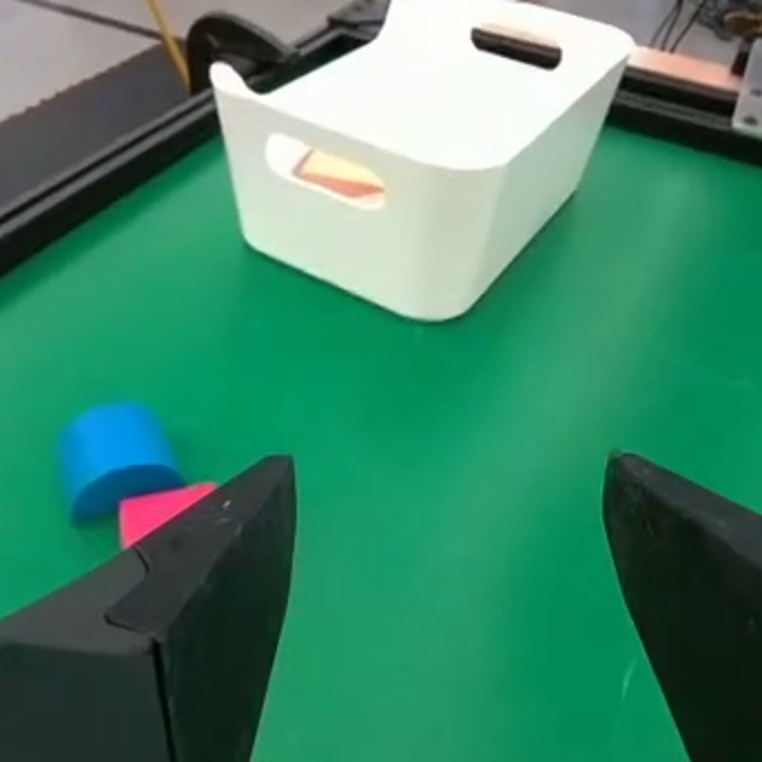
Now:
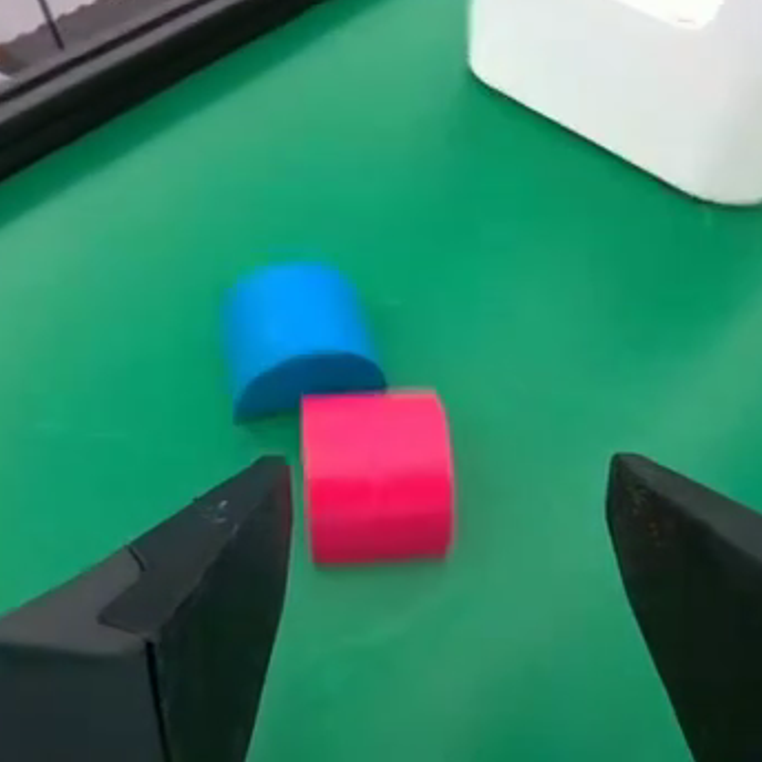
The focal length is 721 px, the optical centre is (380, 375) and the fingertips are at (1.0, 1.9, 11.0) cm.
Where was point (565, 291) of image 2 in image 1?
[319, 399]
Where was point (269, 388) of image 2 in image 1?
[94, 497]
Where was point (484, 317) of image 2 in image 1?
[260, 427]
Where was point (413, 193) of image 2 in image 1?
[205, 341]
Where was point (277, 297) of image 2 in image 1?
[100, 428]
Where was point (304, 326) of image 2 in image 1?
[120, 448]
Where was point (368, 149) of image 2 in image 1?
[170, 310]
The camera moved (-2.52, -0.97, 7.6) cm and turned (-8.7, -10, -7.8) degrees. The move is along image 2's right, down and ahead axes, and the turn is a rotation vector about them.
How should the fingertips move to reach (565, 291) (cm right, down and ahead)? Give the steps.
Match in image 1: (319, 399)
Lens distortion: small
Without the rotation = (319, 399) rotated by (8.7, 10, 7.8) degrees = (450, 289)
Parallax in x = 450 - 565 = -115 px
Pixels from centre = 450 - 380 = 70 px
Depth = (focal length * move right - pixels from centre * move ahead) / parallax = (721 * (-2.52) - 70 * 7.6) / (-115) = (-1816.92 - 532) / (-115) = -2348.92 / (-115) = 20.4 cm
Right of the camera = (x - centre x) * depth / focal length = (565 - 380) * 20.4 / 721 = 5.2 cm
Down from the camera = (y - centre y) * depth / focal length = (291 - 375) * 20.4 / 721 = -2.4 cm
From the fingertips = (right, down, depth) - fingertips = (5.2, -2.4, 20.4) - (1.0, 1.9, 11.0) = (4.2, -4.3, 9.4) cm
Between the fingers? no
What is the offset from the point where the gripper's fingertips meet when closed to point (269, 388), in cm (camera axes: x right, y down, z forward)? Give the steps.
Match in image 1: (94, 497)
Lens distortion: small
Without the rotation = (94, 497) rotated by (8.7, 10, 7.8) degrees = (228, 354)
Parallax in x = 228 - 269 = -41 px
Pixels from centre = 228 - 380 = -152 px
Depth = (focal length * move right - pixels from centre * move ahead) / parallax = (721 * (-2.52) - (-152) * 7.6) / (-41) = (-1816.92 - (-1155.2)) / (-41) = -661.72 / (-41) = 16.1 cm
Right of the camera = (x - centre x) * depth / focal length = (269 - 380) * 16.1 / 721 = -2.5 cm
Down from the camera = (y - centre y) * depth / focal length = (388 - 375) * 16.1 / 721 = 0.3 cm
From the fingertips = (right, down, depth) - fingertips = (-2.5, 0.3, 16.1) - (1.0, 1.9, 11.0) = (-3.5, -1.6, 5.1) cm
Between the fingers? no
